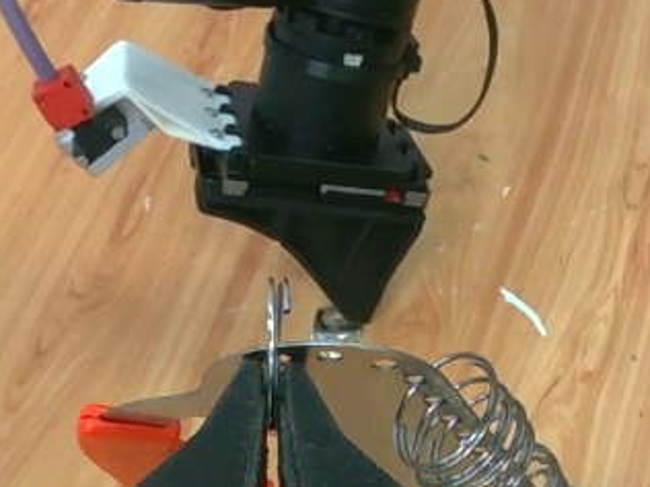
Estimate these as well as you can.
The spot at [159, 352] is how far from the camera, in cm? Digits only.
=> 49
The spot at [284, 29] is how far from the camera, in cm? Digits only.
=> 35
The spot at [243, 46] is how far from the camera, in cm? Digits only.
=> 60
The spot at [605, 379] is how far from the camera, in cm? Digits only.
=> 40
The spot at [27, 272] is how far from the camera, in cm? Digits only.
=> 55
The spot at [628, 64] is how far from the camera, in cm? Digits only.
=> 49
